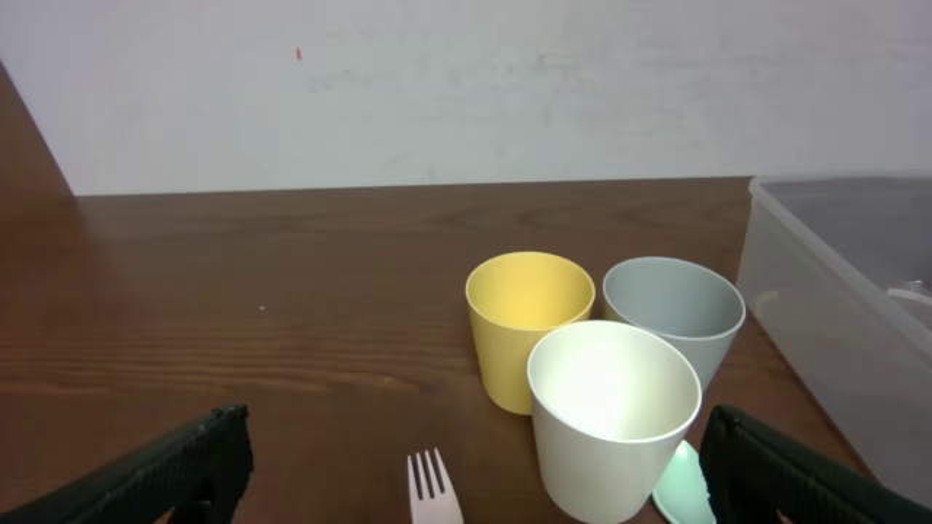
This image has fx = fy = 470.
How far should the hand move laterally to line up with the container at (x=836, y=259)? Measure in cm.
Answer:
20.5cm to the right
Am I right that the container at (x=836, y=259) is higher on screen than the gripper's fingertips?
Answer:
yes
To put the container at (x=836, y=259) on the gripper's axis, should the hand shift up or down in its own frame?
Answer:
down
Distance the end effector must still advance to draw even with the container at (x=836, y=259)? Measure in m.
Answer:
0.163m
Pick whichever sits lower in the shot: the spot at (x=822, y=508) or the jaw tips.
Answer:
the spot at (x=822, y=508)
